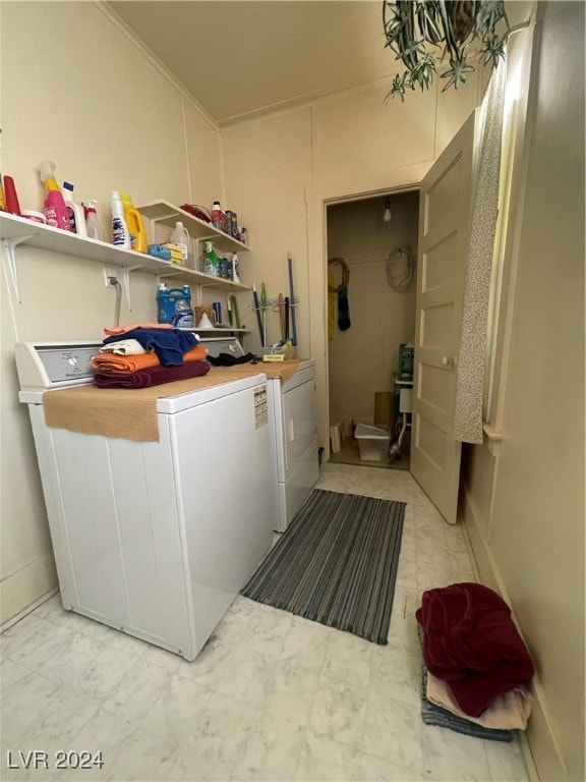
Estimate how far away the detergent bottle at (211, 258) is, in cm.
221.9
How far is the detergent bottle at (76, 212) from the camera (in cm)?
130.4
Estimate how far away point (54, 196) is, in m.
1.25
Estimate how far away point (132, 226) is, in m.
1.59
